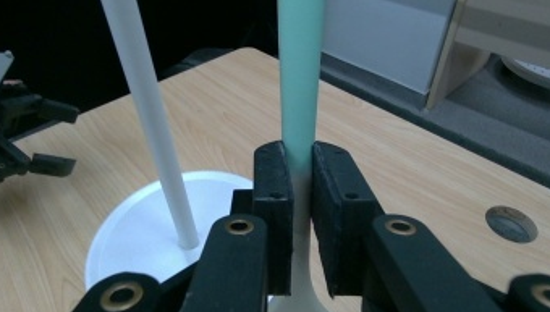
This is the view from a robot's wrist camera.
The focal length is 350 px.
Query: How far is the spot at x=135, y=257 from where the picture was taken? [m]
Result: It's about 0.352 metres away.
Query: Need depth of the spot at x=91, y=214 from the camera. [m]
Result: 0.406 metres.
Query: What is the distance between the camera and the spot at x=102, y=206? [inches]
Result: Somewhere near 16.3 inches.
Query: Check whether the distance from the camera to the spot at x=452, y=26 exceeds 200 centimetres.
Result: No.
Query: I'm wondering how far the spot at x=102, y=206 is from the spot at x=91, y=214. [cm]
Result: Just about 1.5 centimetres.
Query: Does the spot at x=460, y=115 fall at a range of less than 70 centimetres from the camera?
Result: No.
